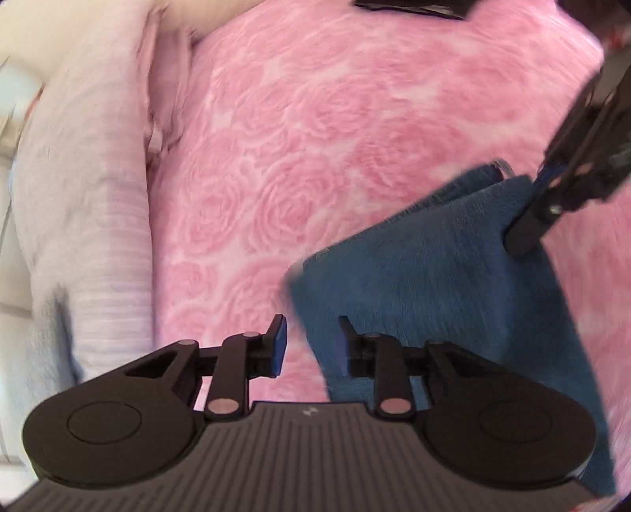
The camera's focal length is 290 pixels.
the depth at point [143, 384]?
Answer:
2.4 inches.
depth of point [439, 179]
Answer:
It's 11.0 inches away.
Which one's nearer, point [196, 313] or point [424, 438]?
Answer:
Going with point [424, 438].
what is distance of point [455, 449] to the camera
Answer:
Roughly 1.7 inches from the viewpoint.
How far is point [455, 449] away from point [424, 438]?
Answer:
Around 0.3 inches.
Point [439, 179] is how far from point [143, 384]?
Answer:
Best guess: 11.8 inches.
